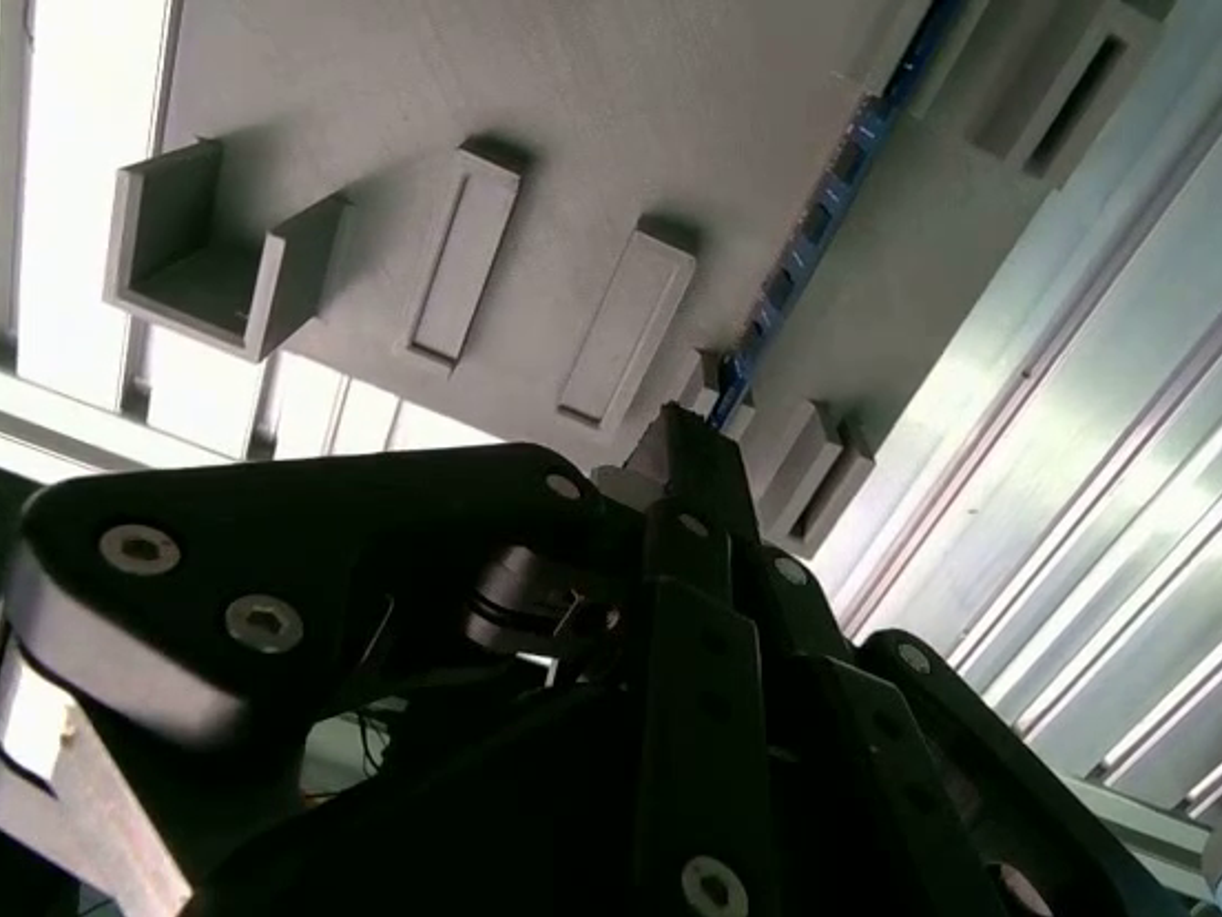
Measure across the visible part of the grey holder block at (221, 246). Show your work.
Physical span ≈ 5.0 cm
Endpoints: (115, 207), (322, 284)
Span in pixels = √((322 − 115)² + (284 − 207)²) = 221 px
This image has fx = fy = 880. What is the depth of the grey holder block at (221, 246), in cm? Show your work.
Depth = focal length × physical span ÷ span in pixels = 880 × 5.0 ÷ 221 = 19.9 cm
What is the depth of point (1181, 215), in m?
0.222
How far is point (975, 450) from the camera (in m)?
0.259
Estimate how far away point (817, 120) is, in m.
0.208
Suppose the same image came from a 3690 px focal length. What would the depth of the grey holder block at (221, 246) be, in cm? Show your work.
Depth = focal length × physical span ÷ span in pixels = 3690 × 5.0 ÷ 221 = 83.5 cm
